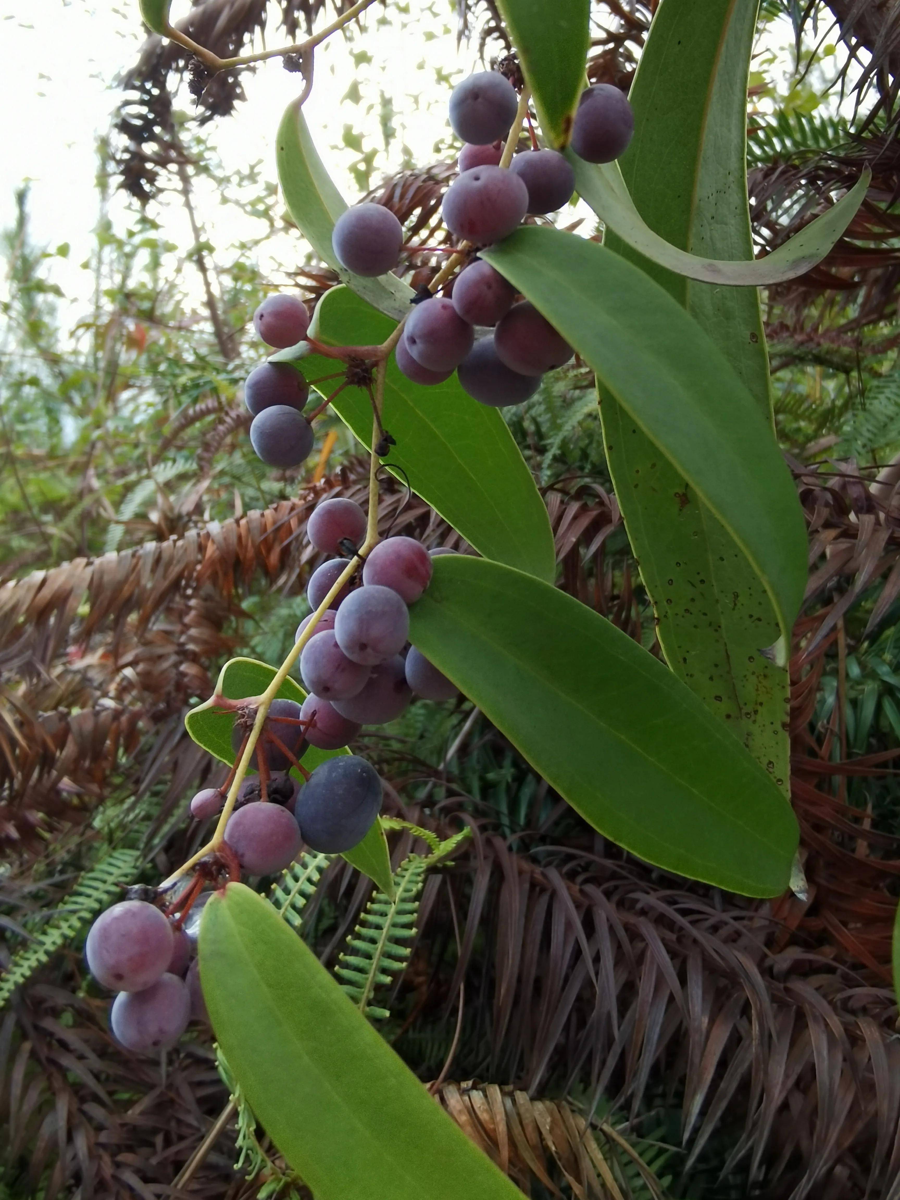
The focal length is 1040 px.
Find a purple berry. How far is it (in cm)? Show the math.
Location: (338, 804)
Edge pixels: (316, 850), (361, 758)
Apparent size = √((361 - 316)² + (850 - 758)²) = 102 px
Actual size ≈ 1.4 cm
Depth = focal length × actual size / apparent size = 1040 × 1.4 / 102 = 14.3 cm
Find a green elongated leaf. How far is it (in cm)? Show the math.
Location: (670, 393)
Edge pixels: (537, 227), (803, 591)
Apparent size = √((803 - 537)² + (591 - 227)²) = 451 px
Actual size ≈ 5.2 cm
Depth = focal length × actual size / apparent size = 1040 × 5.2 / 451 = 12.0 cm
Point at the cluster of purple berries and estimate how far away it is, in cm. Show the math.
Location: (470, 291)
Edge pixels: (269, 463), (618, 89)
Apparent size = √((618 - 269)² + (463 - 89)²) = 512 px
Actual size ≈ 7.1 cm
Depth = focal length × actual size / apparent size = 1040 × 7.1 / 512 = 14.4 cm
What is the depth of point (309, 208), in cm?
16.7
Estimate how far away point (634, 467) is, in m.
0.163
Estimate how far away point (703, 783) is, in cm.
13.8
